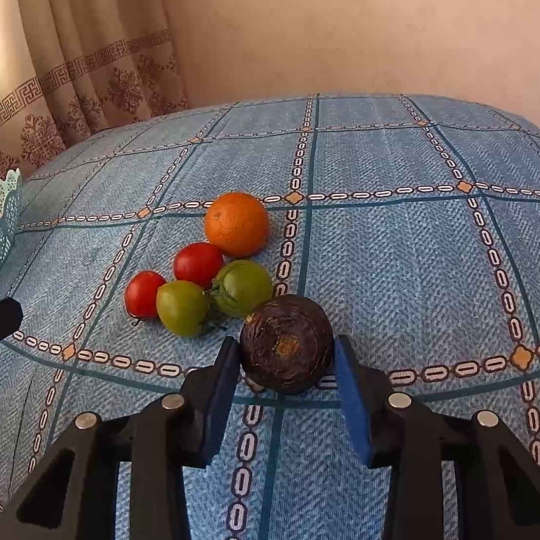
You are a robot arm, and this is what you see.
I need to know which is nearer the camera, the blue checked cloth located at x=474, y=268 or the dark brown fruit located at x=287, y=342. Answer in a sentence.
Comparing the blue checked cloth located at x=474, y=268 and the dark brown fruit located at x=287, y=342, the smaller distance from the camera belongs to the dark brown fruit.
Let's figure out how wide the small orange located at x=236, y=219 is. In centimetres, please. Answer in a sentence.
To grasp the small orange located at x=236, y=219, the gripper must open about 3.9 cm.
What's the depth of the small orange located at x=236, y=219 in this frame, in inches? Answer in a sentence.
The depth of the small orange located at x=236, y=219 is 6.4 in.
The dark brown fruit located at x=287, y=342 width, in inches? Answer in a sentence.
Edge to edge, the dark brown fruit located at x=287, y=342 spans 1.5 in.
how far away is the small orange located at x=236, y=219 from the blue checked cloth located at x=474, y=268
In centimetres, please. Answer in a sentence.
Measured point to point, the blue checked cloth located at x=474, y=268 and the small orange located at x=236, y=219 are 13.8 cm apart.
